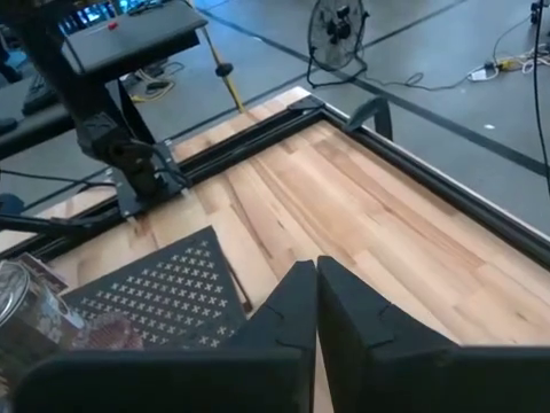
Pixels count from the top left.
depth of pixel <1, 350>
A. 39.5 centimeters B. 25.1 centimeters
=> B
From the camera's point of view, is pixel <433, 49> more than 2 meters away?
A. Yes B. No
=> A
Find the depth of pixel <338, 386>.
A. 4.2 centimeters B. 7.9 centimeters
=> B
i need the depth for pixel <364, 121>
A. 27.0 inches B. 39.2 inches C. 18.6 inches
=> A
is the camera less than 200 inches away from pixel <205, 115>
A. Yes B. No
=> A
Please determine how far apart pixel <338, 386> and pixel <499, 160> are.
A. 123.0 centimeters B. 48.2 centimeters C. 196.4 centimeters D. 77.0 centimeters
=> C
